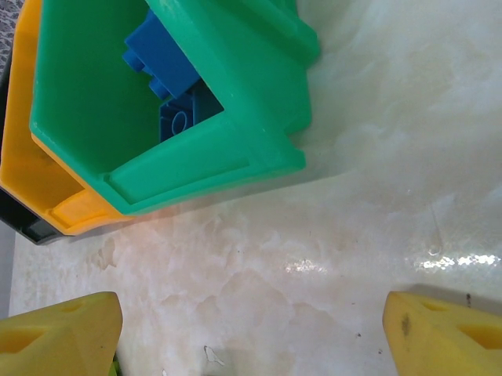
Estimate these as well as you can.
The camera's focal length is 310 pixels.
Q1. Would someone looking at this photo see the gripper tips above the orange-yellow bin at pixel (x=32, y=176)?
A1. no

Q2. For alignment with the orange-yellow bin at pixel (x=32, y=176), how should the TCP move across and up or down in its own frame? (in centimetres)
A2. 17.4 cm left; 2.3 cm down

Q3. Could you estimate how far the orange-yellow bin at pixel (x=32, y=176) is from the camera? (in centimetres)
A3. 24.4 cm

